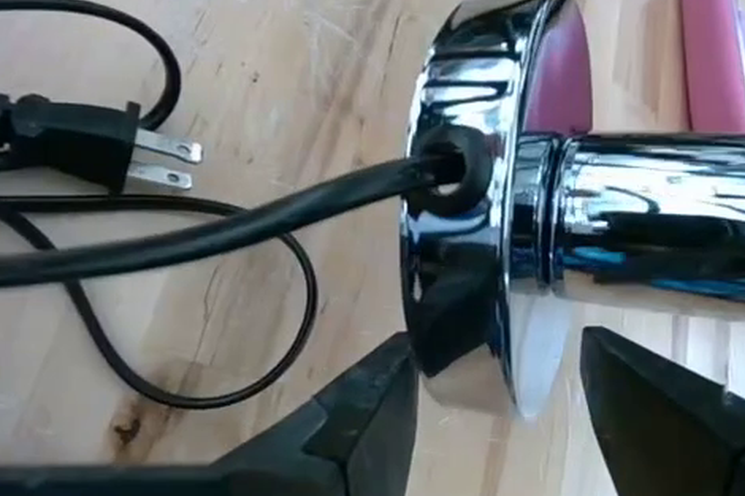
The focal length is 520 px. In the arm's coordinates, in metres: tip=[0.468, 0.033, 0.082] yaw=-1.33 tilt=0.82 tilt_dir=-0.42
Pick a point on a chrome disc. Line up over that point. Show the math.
Chrome disc: pixel (500, 366)
Spot straight below the gripper: (495, 359)
Gap right in the image ≈ -0.008 m
Gap up in the image ≈ -0.002 m
Image right, in the arm's axes = (cos(yaw), sin(yaw)) = (cos(-1.33), sin(-1.33)) = (0.238, -0.971)
Image up, in the arm's axes = (-sin(yaw), cos(yaw)) = (0.971, 0.238)
Move = gap right × image right + gap up × image up = -0.008 × (0.238, -0.971) + (-0.002) × (0.971, 0.238) = (-0.004, 0.007) m
Goal = tip + move = (0.468, 0.033) + (-0.004, 0.007) = (0.464, 0.040) m
Length of the move = √((-0.004)² + 0.007²) = 0.008 m
Lined up before the move (within 0.02 m)? 0.008 < 0.02, so yes
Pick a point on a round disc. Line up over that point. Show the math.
Round disc: pixel (476, 216)
Spot straight below the gripper: (495, 359)
Gap right in the image ≈ -0.020 m
Gap up in the image ≈ 0.022 m
Image right, in the arm's axes = (cos(yaw), sin(yaw)) = (cos(-1.33), sin(-1.33)) = (0.238, -0.971)
Image up, in the arm's axes = (-sin(yaw), cos(yaw)) = (0.971, 0.238)
Move = gap right × image right + gap up × image up = -0.020 × (0.238, -0.971) + 0.022 × (0.971, 0.238) = (0.017, 0.025) m
Goal = tip + move = (0.468, 0.033) + (0.017, 0.025) = (0.485, 0.058) m
Length of the move = √(0.017² + 0.025²) = 0.030 m
Lined up before the move (within 0.02 m)? 0.030 ≥ 0.02, so no
